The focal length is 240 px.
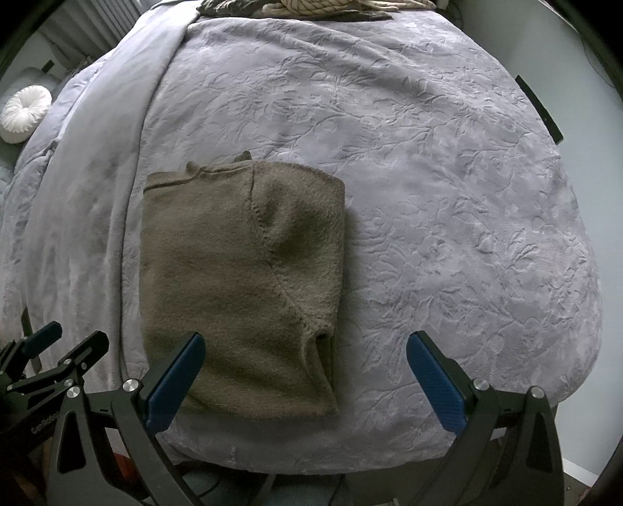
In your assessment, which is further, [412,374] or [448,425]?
[412,374]

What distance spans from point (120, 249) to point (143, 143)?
164mm

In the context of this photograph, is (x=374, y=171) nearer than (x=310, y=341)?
No

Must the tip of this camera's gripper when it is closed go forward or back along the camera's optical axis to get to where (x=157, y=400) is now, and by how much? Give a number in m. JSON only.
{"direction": "back", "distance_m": 0.069}

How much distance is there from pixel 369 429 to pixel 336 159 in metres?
0.267

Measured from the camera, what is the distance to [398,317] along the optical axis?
0.198 metres

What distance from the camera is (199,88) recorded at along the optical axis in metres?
0.280

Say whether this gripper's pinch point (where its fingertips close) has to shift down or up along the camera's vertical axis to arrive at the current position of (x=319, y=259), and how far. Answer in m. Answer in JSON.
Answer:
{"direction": "up", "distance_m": 0.040}

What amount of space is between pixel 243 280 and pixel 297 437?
15.7cm

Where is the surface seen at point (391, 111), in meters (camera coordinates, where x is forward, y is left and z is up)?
(0.240, -0.110, 0.192)

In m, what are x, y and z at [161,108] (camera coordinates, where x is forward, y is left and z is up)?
(0.280, 0.236, 0.258)

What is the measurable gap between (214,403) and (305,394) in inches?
3.17

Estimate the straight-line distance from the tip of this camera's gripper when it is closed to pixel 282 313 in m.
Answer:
0.059

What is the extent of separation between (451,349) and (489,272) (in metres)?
0.091

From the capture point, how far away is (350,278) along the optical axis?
21.1cm

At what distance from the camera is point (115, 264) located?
0.233 m

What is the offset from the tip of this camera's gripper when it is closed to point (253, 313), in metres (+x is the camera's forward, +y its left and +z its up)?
(0.061, 0.043, -0.004)

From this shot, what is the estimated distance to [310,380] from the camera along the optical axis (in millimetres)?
177

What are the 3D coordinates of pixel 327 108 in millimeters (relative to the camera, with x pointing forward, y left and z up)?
(248, -29, 192)

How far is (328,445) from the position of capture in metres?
0.179

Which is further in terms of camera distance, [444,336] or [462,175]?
[462,175]

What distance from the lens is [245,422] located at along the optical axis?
18.8 centimetres

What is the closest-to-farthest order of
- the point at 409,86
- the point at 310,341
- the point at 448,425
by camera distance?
the point at 448,425 → the point at 310,341 → the point at 409,86

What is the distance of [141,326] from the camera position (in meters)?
0.199

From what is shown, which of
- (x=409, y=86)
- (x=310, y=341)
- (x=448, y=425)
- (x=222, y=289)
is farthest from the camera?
(x=409, y=86)

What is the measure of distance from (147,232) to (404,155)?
297 mm

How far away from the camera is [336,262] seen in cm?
19.7
